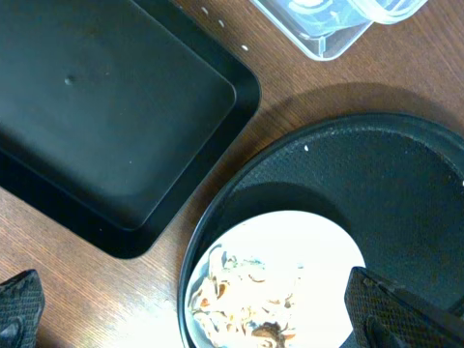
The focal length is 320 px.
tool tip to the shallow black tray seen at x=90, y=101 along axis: 19.9 cm.
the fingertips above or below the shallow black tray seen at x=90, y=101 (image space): Below.
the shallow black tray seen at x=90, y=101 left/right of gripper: Left.
